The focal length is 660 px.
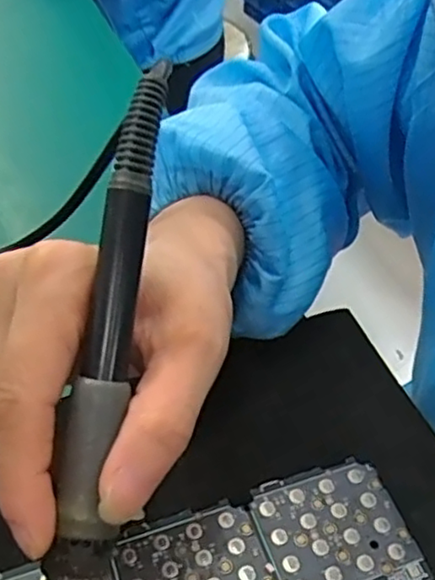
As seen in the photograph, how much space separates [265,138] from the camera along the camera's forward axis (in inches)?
12.12

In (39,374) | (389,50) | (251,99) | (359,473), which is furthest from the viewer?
(251,99)

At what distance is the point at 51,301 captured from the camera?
0.600ft

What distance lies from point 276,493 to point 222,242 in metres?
0.102

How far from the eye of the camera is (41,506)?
0.575 ft

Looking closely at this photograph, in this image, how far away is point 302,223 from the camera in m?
0.307

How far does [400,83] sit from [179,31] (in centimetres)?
57.5

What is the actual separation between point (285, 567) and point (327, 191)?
17.2 cm

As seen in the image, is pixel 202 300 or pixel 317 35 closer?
pixel 202 300

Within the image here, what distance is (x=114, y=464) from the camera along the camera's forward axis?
0.177 m

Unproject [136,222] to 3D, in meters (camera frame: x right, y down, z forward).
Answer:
(-0.023, -0.018, 0.186)

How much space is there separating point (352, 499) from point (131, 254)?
13.7 centimetres

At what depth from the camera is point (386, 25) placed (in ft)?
0.969

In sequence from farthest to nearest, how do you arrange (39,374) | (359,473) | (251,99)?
(251,99) → (359,473) → (39,374)

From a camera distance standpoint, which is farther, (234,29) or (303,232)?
(234,29)

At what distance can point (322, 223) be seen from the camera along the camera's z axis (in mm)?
309

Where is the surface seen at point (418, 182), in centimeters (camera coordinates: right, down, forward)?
(9.6, -5.1, 31.7)

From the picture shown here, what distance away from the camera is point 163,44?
0.810 meters

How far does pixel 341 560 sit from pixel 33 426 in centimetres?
13.0

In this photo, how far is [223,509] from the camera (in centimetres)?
24.9

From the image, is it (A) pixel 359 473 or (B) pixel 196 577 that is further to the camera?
(A) pixel 359 473

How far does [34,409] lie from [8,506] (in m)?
0.028

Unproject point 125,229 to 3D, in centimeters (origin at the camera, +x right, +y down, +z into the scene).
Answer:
(-2.6, -1.7, 18.6)
